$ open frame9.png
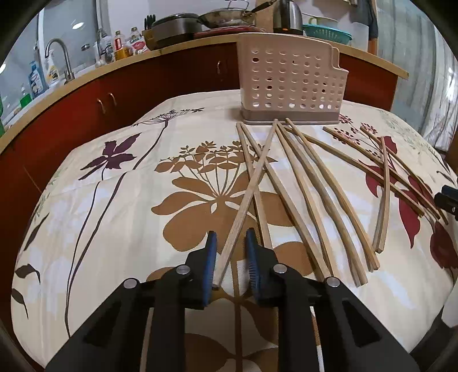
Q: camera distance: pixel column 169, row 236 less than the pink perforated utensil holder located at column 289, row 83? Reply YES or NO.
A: YES
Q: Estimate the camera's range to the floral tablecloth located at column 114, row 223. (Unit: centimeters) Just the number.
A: 14.9
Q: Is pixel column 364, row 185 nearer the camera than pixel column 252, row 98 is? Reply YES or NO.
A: YES
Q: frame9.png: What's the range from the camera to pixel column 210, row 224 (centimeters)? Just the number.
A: 14.3
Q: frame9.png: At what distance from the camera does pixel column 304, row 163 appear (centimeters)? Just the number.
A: 18.5
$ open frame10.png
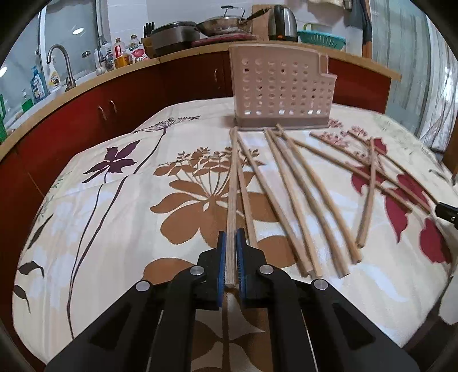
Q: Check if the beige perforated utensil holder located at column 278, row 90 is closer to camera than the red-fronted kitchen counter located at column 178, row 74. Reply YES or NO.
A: YES
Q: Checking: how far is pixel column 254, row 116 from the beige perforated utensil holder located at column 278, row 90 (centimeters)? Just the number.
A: 6.1
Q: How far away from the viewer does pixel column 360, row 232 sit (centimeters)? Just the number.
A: 13.1
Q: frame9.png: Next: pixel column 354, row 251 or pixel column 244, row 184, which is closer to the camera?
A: pixel column 354, row 251
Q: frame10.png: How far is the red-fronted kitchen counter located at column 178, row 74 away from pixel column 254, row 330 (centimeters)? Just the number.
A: 97.2
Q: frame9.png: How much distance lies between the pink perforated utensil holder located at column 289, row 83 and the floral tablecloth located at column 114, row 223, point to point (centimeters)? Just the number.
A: 28.5
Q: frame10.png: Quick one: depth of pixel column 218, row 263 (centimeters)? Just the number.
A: 8.9
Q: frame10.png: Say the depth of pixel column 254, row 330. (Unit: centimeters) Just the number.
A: 9.0
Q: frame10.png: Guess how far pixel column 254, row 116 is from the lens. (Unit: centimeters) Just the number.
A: 26.7
